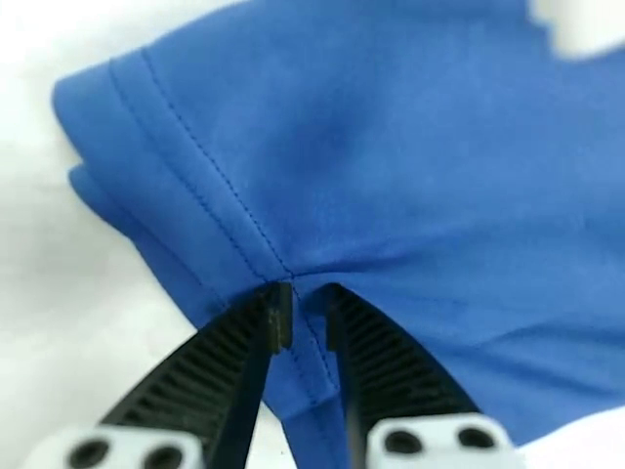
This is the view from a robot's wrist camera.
pixel (505, 406) camera distance ... 163 millimetres.
pixel (608, 91) distance to camera ... 118 millimetres.
more distant: pixel (471, 338) or pixel (424, 225) ... Pixel (471, 338).
pixel (505, 406) → pixel (448, 206) length ... 86 millimetres.
